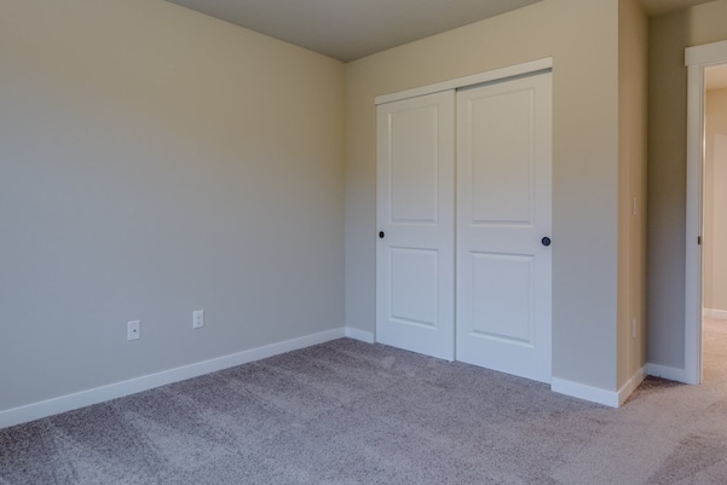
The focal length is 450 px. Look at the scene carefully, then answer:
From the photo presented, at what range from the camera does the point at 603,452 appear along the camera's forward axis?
6.67 ft

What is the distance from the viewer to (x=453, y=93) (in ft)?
10.7

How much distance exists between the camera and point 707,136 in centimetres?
468

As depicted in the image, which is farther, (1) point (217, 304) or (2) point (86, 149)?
(1) point (217, 304)

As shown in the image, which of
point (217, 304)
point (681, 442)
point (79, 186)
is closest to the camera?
point (681, 442)

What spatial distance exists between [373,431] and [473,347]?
126 cm

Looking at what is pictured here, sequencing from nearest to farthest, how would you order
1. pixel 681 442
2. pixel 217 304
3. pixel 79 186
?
pixel 681 442, pixel 79 186, pixel 217 304

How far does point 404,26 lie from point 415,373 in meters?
2.42

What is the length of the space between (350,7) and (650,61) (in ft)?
6.64

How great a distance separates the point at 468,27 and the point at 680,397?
8.89ft

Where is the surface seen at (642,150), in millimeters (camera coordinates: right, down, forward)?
(1812, -597, 2917)

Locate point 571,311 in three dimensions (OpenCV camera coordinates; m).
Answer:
(1.25, 0.41, 2.71)

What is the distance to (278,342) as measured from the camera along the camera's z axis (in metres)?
3.56

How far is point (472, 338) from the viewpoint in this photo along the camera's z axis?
3.26 metres

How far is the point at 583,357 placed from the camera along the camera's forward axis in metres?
2.65

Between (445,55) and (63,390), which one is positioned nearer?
(63,390)

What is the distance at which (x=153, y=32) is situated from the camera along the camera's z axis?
279cm

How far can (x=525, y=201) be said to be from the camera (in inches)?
115

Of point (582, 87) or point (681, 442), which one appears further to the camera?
point (582, 87)

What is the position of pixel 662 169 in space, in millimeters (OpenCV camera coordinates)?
(1980, -481, 2981)

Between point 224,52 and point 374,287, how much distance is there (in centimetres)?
213

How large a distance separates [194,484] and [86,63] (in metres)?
2.26

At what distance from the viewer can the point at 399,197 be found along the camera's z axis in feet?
12.0
